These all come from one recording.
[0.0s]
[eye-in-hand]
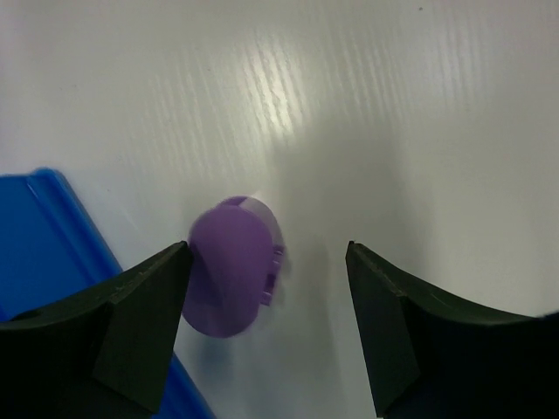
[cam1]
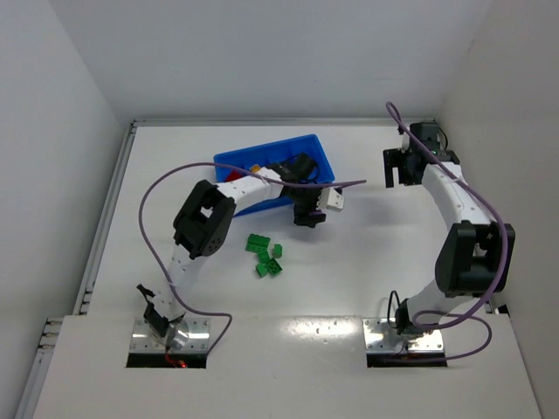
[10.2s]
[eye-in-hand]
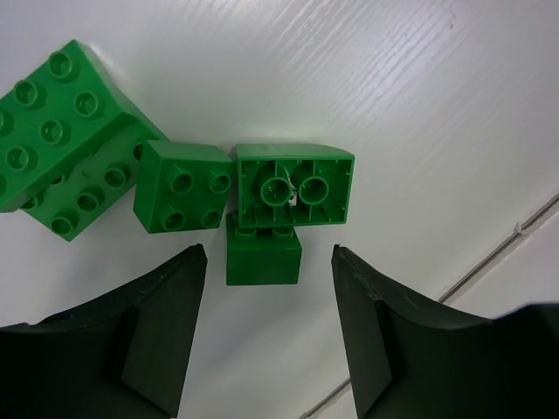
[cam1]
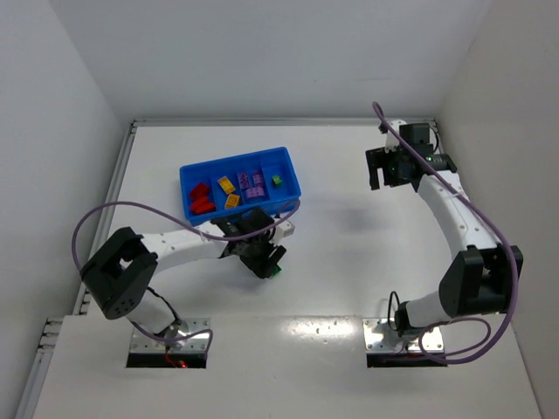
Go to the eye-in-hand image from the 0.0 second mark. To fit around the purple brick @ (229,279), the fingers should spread 4.0 cm.
